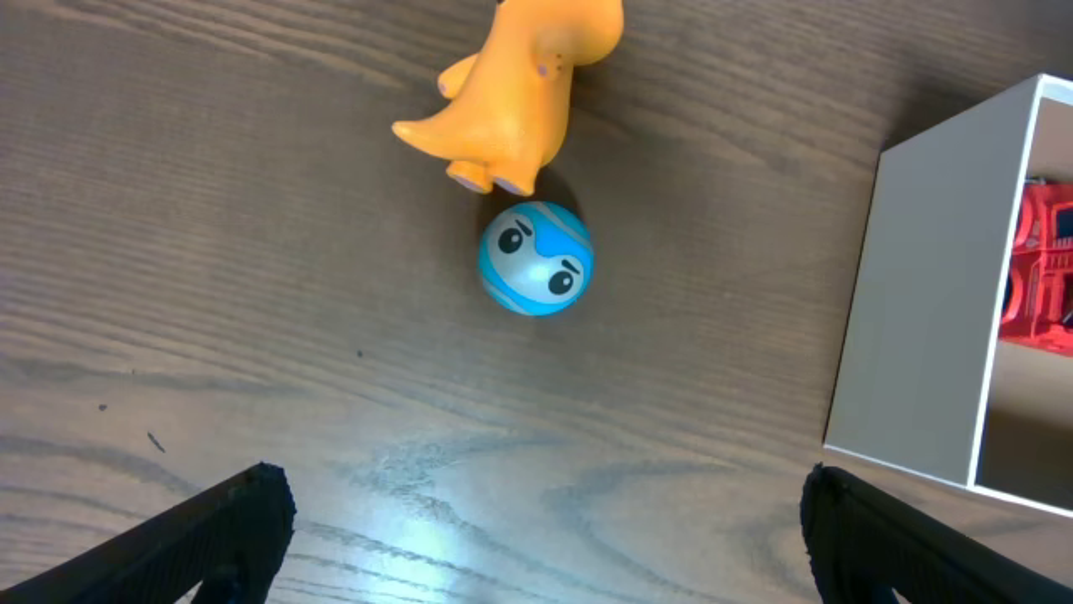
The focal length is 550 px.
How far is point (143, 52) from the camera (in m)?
0.307
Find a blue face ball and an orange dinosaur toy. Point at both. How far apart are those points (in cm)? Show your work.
Blue face ball: at (533, 262), depth ≈ 25.4 cm
Orange dinosaur toy: at (497, 133), depth ≈ 26.0 cm
Difference across the image ≈ 6.5 cm
Depth difference = 26.0 - 25.4 = 0.6 cm
Straight-line distance = sqrt(difference across the image^2 + depth difference^2) = sqrt(6.5^2 + 0.6^2) = 6.5 cm
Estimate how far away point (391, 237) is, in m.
0.309
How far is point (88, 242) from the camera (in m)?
0.296
